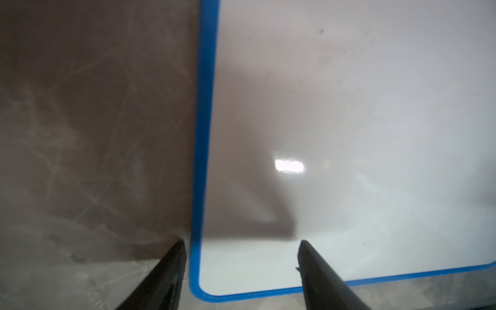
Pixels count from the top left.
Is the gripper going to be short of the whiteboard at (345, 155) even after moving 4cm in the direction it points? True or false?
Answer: False.
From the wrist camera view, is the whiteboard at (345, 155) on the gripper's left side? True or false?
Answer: False.
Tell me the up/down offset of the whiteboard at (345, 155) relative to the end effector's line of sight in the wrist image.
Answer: 4.6cm up.
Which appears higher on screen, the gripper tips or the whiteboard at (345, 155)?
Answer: The whiteboard at (345, 155).
